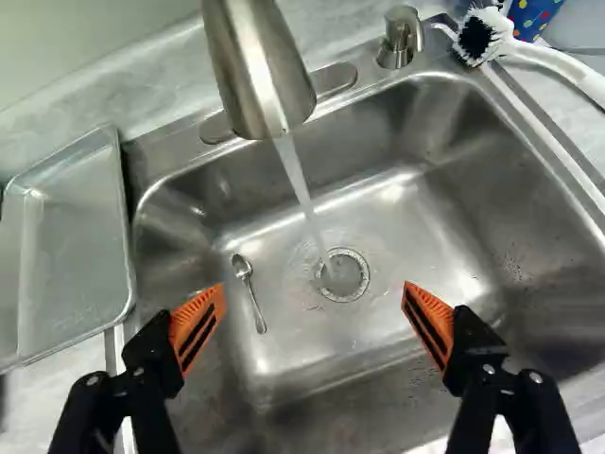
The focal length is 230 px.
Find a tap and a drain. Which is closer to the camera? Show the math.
Tap: at (266, 89), depth ≈ 10.5 cm
Drain: at (343, 288), depth ≈ 45.4 cm
Depths: 10.5 < 45.4
Closer to the camera: tap
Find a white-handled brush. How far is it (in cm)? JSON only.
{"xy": [486, 38], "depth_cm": 27.6}
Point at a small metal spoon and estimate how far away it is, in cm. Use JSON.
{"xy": [242, 267], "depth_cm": 47.8}
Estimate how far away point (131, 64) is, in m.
0.305
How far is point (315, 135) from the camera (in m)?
0.361
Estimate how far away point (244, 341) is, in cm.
44.5
